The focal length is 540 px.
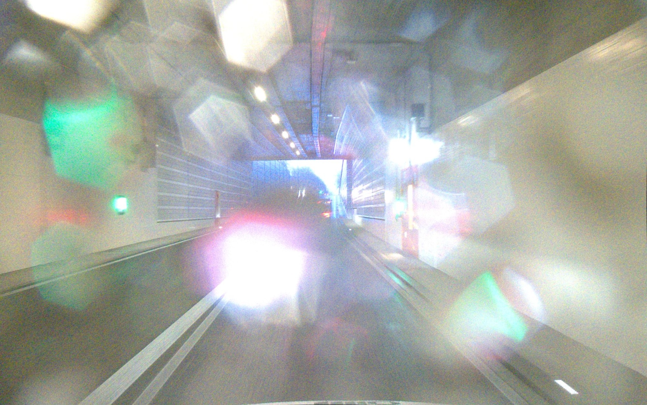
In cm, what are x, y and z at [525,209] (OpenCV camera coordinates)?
(269, 14, 745)

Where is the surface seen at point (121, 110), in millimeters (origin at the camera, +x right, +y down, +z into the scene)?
(-6501, -2633, 17055)

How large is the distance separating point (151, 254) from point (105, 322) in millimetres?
8285

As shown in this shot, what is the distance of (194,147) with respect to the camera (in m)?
26.7

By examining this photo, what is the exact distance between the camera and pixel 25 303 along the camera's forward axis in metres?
7.99

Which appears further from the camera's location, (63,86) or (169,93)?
(169,93)

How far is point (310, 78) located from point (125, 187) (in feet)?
21.8

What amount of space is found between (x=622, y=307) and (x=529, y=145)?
8.91ft

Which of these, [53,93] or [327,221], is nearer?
[53,93]

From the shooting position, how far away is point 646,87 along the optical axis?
481 centimetres

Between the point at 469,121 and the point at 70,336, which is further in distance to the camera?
the point at 469,121

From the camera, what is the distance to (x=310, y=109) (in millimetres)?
22532

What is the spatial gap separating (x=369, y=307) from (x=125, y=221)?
11689mm

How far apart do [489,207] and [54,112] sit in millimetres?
10087

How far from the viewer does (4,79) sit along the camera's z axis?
10.7 metres

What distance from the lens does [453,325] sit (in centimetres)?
678

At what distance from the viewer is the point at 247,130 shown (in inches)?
1110

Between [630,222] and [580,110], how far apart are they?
4.69 ft

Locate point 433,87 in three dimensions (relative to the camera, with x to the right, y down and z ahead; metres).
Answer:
(2.44, -2.46, 12.66)

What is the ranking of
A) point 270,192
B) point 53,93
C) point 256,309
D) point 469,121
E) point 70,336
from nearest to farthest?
point 70,336 → point 256,309 → point 469,121 → point 53,93 → point 270,192

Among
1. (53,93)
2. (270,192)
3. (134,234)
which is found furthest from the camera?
(270,192)

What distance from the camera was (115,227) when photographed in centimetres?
1638

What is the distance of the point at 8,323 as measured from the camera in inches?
263
